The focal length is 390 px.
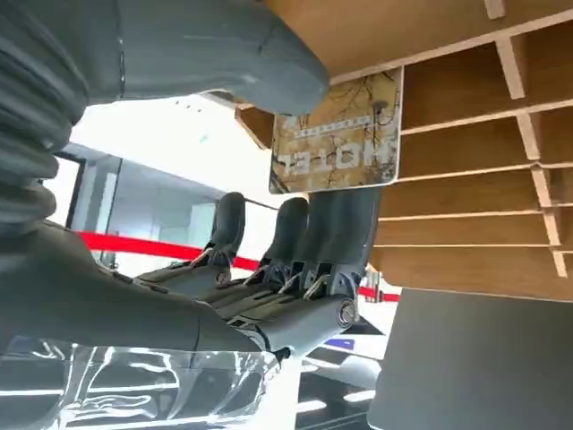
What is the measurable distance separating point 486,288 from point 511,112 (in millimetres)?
111

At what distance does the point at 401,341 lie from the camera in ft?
0.96

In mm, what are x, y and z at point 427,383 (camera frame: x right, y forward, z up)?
(99, 261, -118)

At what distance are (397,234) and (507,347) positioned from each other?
0.12 meters

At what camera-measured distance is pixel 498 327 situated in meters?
0.25

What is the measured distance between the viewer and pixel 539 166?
0.12 meters

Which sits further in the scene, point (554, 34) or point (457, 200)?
point (457, 200)

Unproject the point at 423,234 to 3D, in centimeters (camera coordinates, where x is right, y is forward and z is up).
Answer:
(7.0, 19.3, -1.0)

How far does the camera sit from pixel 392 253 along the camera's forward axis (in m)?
0.23

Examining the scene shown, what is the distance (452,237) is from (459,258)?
0.03m

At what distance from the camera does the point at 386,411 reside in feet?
0.88

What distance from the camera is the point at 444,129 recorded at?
0.15 metres

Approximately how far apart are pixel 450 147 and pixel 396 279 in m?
0.10

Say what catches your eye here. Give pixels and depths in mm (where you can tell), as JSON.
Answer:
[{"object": "rack", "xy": [476, 207], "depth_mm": 155}, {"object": "hotel key card", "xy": [338, 135]}]

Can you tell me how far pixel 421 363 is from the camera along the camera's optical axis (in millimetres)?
273

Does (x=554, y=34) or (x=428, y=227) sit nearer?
(x=554, y=34)

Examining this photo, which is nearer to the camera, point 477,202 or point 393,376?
point 477,202

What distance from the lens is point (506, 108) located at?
0.11 metres
